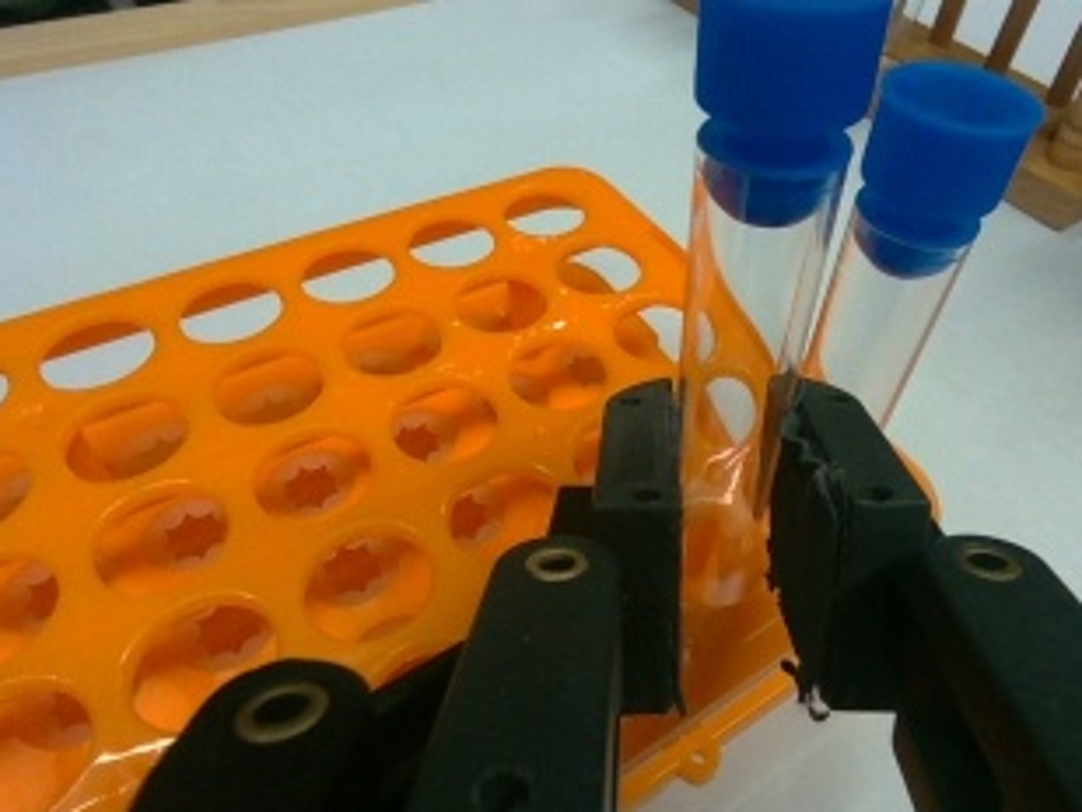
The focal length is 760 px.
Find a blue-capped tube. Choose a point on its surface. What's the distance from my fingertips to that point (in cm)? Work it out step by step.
Where the fingertips would meet: at (720, 471), depth ≈ 11.4 cm
Blue-capped tube: at (957, 124), depth ≈ 7.4 cm
Ahead = object depth - fingertip depth = 7.4 - 11.4 = -4.0 cm
Right of the fingertips ≈ 2.0 cm
Down from the fingertips ≈ -3.7 cm
Total distance = sqrt(ahead^2 + right^2 + down^2) = sqrt((-4.0)^2 + 2.0^2 + (-3.7)^2) = 5.8 cm
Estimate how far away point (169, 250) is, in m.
0.226
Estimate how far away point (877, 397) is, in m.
0.090
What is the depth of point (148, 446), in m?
0.126
